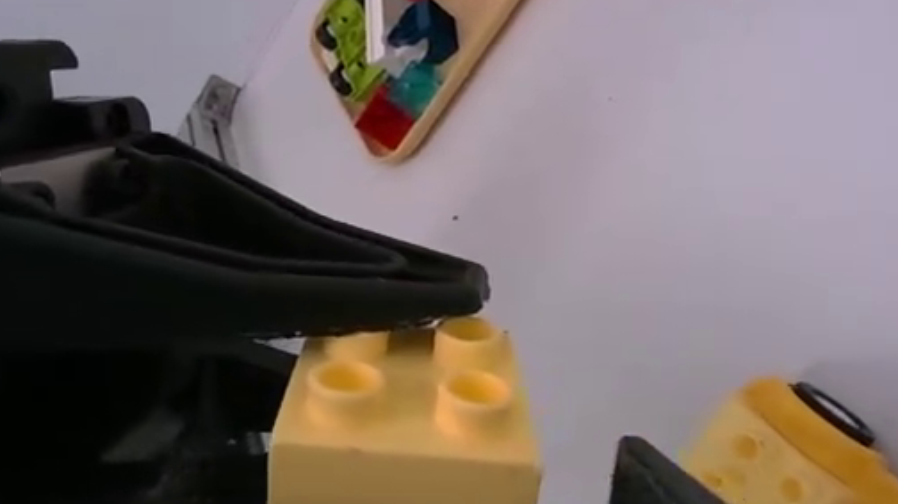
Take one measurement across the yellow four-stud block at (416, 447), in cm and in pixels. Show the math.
True size ≈ 3.2 cm
Edges: (271, 438), (538, 455)
Apparent size = √((538 - 271)² + (455 - 438)²) = 268 px
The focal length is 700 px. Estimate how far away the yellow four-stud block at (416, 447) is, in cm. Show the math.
Distance = focal length · true size / apparent size = 700 · 3.2 / 268 = 8.4 cm
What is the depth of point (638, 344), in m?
0.30
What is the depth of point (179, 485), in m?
0.08
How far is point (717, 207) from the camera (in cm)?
28.9
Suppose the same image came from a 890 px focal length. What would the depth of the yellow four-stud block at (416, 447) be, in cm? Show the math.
Distance = focal length · true size / apparent size = 890 · 3.2 / 268 = 10.6 cm
